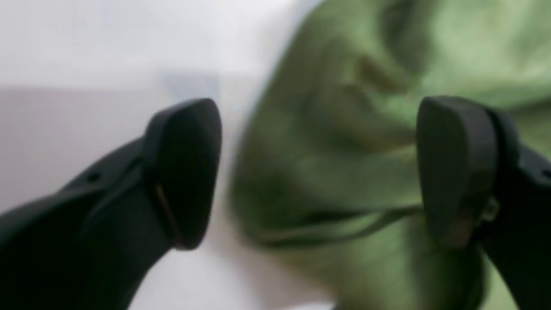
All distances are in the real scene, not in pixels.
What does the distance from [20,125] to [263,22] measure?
0.089 meters

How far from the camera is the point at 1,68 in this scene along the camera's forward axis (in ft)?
0.415

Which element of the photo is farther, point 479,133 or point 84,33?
point 84,33

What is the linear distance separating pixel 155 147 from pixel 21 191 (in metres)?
0.080

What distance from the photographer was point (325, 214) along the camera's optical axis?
142 mm

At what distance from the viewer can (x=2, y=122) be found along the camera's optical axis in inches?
5.08

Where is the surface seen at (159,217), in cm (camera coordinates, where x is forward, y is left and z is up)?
(8.5, 2.6, -1.4)

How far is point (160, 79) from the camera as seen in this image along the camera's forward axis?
0.132 metres

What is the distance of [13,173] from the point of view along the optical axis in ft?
0.433

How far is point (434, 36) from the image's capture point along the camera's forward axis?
130mm

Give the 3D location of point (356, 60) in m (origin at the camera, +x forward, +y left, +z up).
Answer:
(0.131, -0.031, 0.036)

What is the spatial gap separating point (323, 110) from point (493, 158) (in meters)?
0.075

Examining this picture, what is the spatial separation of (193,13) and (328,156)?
0.072 m

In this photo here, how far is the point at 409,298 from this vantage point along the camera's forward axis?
0.149 m

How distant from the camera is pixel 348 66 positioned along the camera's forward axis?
0.433 ft

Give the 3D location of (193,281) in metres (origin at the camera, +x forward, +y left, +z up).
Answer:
(0.145, 0.031, -0.049)

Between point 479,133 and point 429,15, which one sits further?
point 429,15

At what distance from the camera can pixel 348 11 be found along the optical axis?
133 mm

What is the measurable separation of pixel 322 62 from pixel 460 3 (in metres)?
0.062

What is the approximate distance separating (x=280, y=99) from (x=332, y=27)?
0.034 meters

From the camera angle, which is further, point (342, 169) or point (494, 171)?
point (342, 169)
